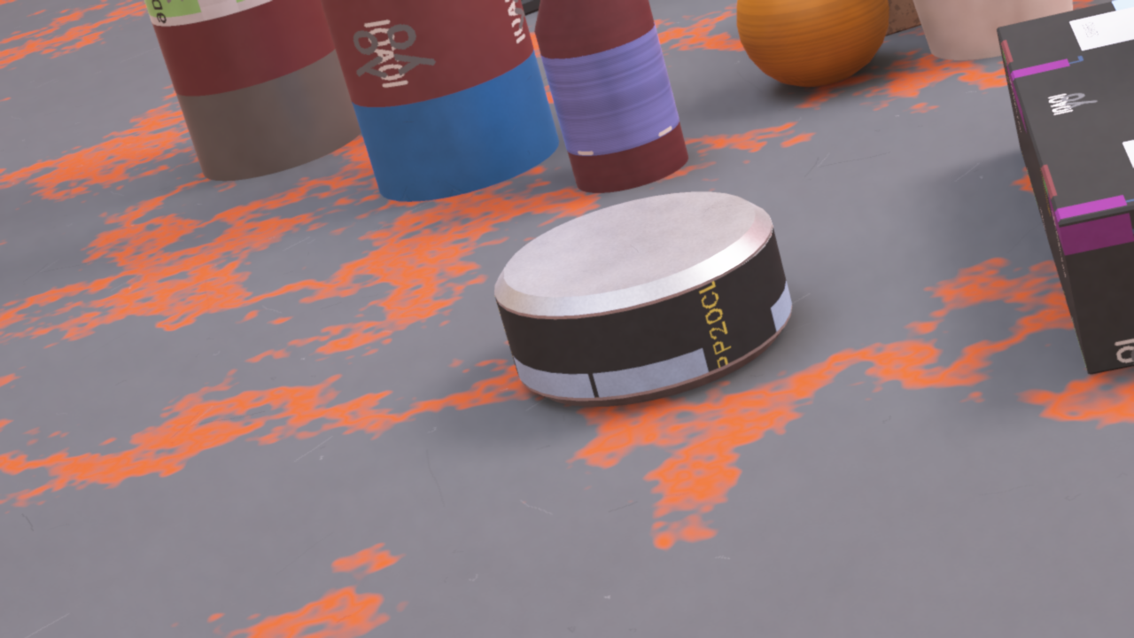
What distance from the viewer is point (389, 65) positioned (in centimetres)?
86.3

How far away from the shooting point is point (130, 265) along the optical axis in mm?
908

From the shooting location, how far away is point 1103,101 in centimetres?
64.4

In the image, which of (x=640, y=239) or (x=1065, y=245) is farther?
(x=640, y=239)

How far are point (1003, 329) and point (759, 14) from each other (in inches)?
10.72

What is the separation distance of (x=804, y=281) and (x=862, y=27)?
0.639 ft

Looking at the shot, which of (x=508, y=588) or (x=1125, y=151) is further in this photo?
(x=1125, y=151)

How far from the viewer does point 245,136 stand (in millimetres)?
977

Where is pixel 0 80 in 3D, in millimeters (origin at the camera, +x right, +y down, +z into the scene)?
(-339, -143, 1345)

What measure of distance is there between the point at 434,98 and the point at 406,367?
0.581ft

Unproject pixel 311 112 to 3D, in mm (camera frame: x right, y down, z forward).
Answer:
(-112, -90, 980)

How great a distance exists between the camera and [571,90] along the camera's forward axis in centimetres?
82.0

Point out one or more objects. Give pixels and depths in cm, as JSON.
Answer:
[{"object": "can", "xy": [644, 299], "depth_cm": 62.8}]

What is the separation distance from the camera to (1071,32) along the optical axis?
0.715 meters

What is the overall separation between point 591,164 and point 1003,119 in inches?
5.92

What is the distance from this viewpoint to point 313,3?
979mm

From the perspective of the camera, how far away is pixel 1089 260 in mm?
570
